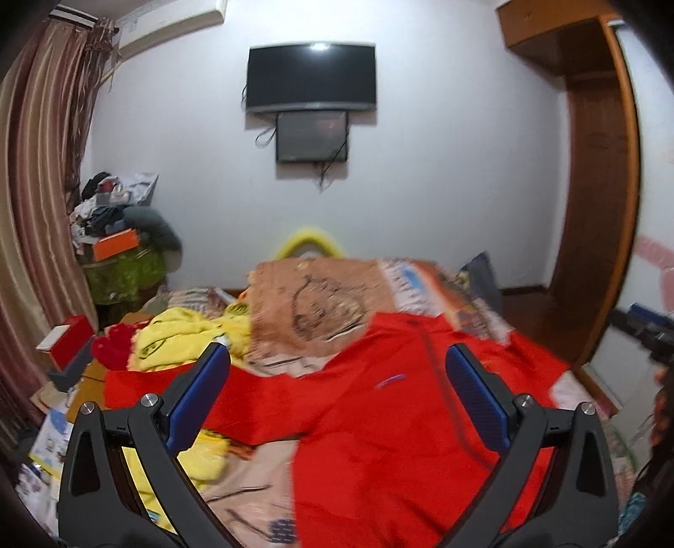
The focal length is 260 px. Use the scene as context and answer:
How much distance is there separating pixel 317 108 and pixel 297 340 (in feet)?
3.856

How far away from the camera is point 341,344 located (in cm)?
64.5

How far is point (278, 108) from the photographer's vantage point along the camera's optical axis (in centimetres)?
115.5

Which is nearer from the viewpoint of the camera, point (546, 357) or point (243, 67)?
point (546, 357)

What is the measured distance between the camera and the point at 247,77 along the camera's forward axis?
1.059 m

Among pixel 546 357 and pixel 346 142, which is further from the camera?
pixel 346 142

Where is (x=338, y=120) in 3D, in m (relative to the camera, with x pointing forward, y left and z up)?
(1.214, -0.012, 0.815)

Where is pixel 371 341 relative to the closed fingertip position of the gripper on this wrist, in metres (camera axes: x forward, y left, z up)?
(0.452, -0.080, -0.124)

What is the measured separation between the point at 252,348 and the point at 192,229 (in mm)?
1197

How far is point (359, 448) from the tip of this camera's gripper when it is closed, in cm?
30.2

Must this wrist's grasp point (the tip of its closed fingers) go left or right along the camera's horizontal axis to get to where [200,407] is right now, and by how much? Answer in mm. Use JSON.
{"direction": "left", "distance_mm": 53}

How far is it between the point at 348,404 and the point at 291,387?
0.142 metres

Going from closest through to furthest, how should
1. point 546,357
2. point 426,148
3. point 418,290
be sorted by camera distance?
1. point 546,357
2. point 418,290
3. point 426,148

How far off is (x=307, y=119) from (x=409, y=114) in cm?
60.9

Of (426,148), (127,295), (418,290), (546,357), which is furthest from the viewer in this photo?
(426,148)

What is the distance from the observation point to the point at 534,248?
1.728 metres

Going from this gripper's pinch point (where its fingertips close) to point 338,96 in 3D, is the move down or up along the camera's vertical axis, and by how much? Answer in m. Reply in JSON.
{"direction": "up", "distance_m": 0.978}

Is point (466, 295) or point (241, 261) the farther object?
point (241, 261)

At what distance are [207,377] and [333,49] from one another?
1.579 metres

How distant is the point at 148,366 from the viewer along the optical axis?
1.325 feet

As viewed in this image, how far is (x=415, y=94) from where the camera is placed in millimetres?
1233

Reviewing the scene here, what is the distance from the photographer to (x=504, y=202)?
5.077 ft

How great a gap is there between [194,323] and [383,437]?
48.7 centimetres

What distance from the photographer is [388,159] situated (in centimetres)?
139.3

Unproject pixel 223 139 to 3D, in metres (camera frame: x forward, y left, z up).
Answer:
(1.253, 0.659, 0.774)

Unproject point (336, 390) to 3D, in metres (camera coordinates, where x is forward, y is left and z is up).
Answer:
(0.490, 0.000, -0.240)

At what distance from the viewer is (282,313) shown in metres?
0.636
